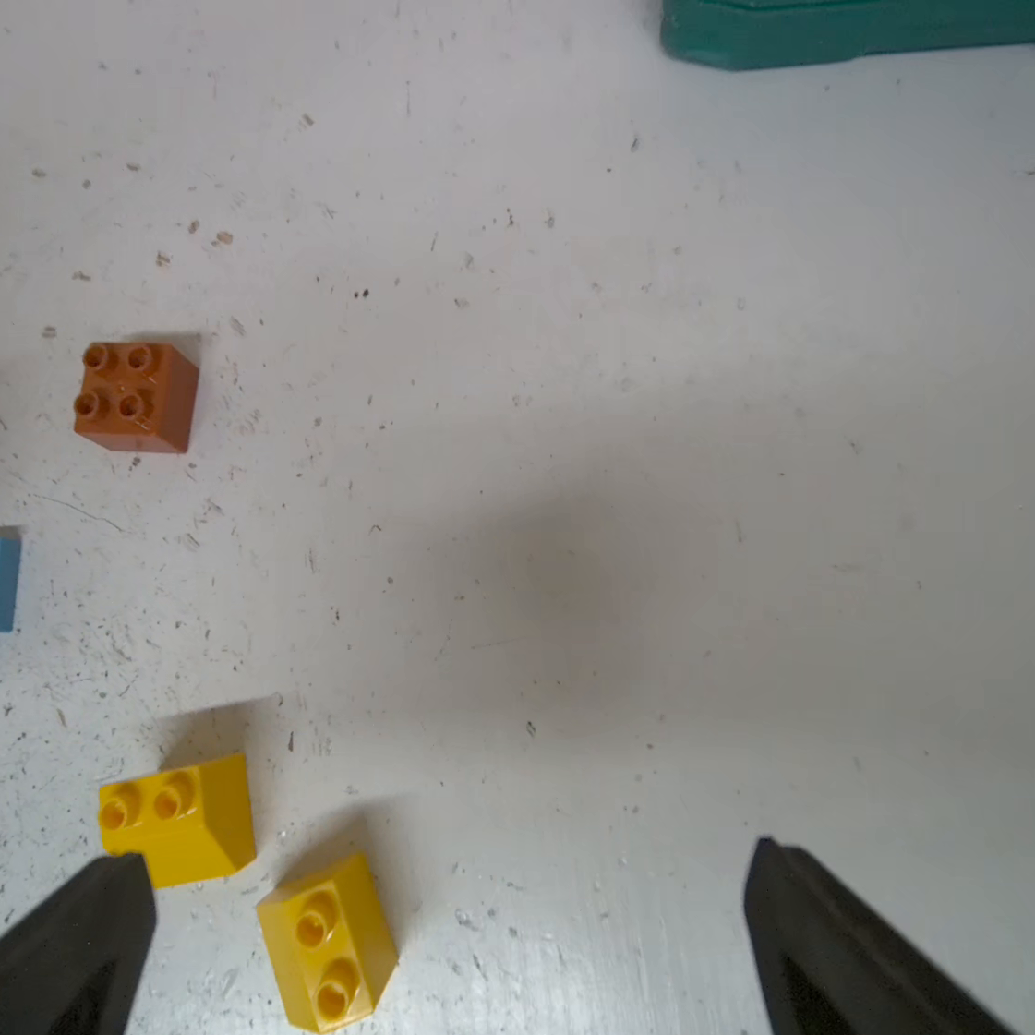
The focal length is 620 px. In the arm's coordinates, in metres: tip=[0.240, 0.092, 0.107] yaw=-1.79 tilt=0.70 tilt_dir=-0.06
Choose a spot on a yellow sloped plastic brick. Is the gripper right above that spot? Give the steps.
Yellow sloped plastic brick: at (174, 817)
Going straight down, the gripper lands at: (483, 793)
Error right in the picture ≈ -0.084 m
Error up in the picture ≈ -0.004 m
Picture right, in the arm's axes = (cos(yaw), sin(yaw)) = (cos(-1.79), sin(-1.79)) = (-0.217, -0.976)
Picture up, in the arm's axes = (-sin(yaw), cos(yaw)) = (0.976, -0.217)
Move = error right * picture right + error up * picture up = -0.084 * (-0.217, -0.976) + (-0.004) * (0.976, -0.217) = (0.014, 0.083) m
New position = tip + move = (0.240, 0.092) + (0.014, 0.083) = (0.254, 0.175) m
Distance to move = sqrt(0.014^2 + 0.083^2) = 0.084 m
Lined up (within 0.02 m)? 0.084 >= 0.02, so no
